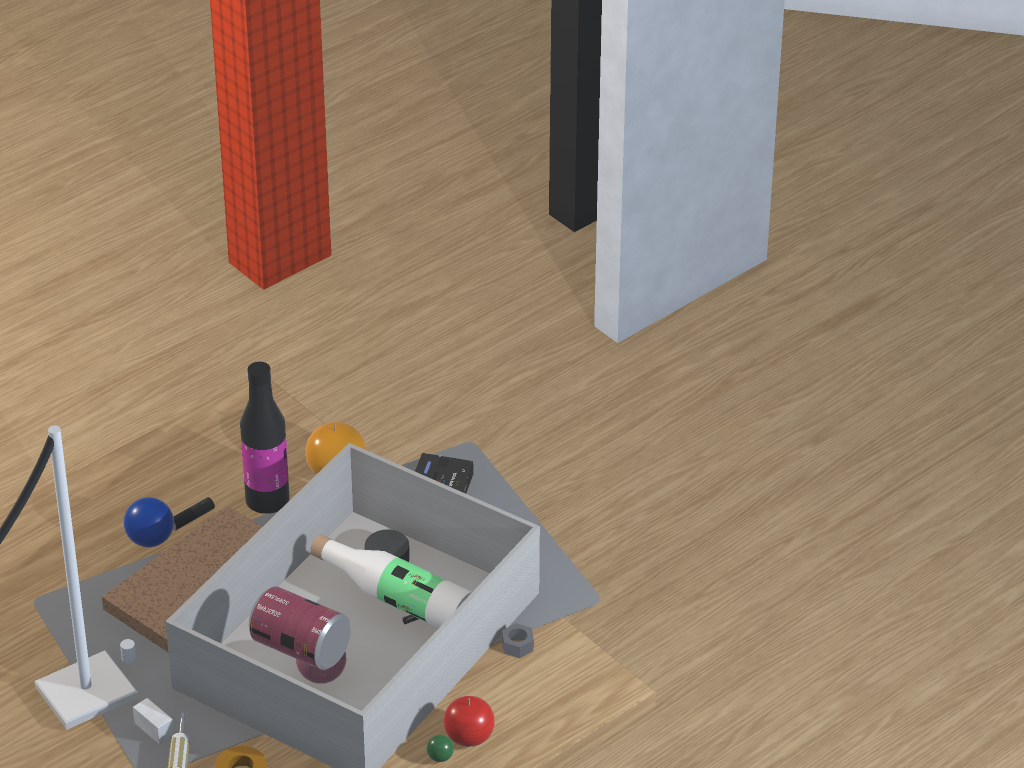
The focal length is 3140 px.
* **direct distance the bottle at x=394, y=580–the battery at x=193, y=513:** 34 centimetres
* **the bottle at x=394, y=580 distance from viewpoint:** 405 centimetres
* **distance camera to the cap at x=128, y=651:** 402 centimetres
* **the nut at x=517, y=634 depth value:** 406 centimetres
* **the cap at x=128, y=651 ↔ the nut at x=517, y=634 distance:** 50 centimetres
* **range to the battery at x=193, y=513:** 423 centimetres
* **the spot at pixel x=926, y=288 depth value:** 560 centimetres
